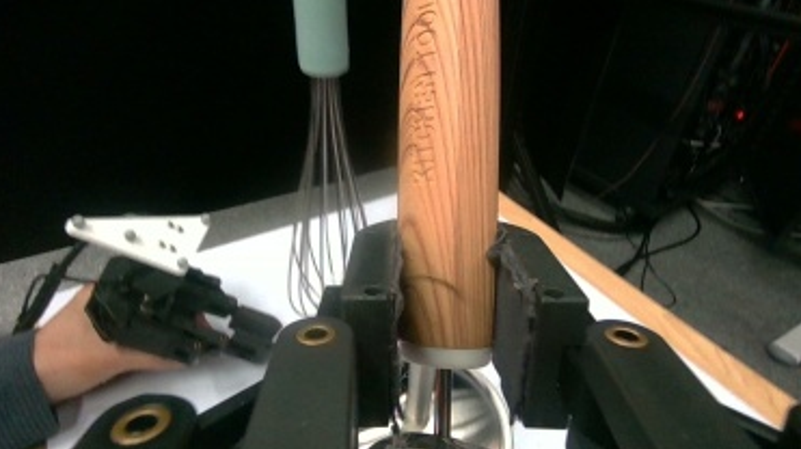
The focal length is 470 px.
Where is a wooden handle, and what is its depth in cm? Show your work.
Position in the image: (450, 20)
Endpoints: (400, 175), (497, 175)
Apparent size = 497 − 400 = 97 px
Real size ≈ 2.0 cm
Distance = focal length × real size / apparent size = 470 × 2.0 / 97 = 9.7 cm
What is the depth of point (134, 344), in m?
0.326
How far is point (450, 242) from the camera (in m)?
0.094
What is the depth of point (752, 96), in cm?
165.2
